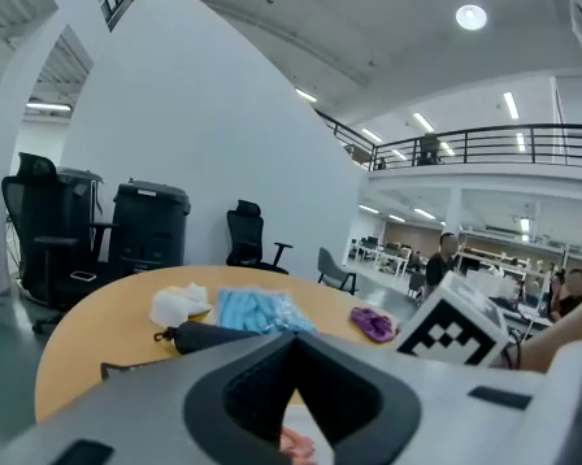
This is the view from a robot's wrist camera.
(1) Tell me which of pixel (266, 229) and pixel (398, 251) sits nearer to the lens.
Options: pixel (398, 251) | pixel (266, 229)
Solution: pixel (266, 229)
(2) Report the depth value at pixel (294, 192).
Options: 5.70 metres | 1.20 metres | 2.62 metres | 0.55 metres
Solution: 2.62 metres
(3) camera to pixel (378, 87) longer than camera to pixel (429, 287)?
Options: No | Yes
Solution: Yes
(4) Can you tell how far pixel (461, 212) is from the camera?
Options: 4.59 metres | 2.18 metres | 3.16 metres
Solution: 3.16 metres
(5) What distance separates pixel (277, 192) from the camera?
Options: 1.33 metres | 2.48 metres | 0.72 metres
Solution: 2.48 metres
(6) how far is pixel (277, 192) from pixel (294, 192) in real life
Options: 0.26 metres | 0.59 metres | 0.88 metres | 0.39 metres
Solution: 0.26 metres
